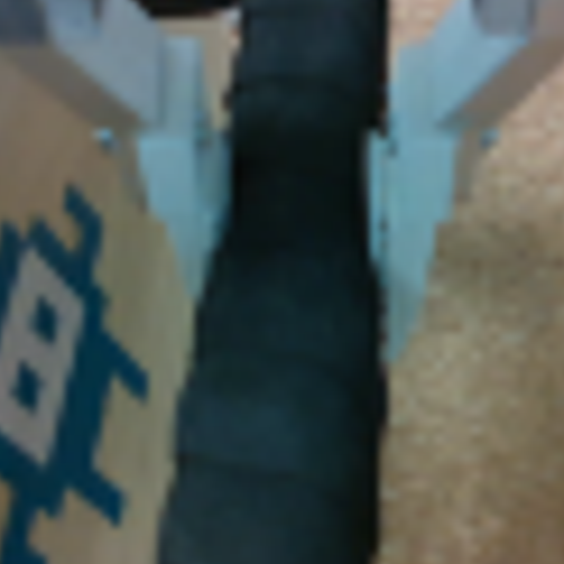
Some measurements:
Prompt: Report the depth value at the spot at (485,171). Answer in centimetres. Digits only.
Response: 35.6

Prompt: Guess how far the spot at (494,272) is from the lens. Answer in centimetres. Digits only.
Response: 32.8

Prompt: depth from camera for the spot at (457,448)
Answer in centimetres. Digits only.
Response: 29.4

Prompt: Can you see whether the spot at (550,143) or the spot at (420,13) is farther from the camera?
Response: spot at (420,13)

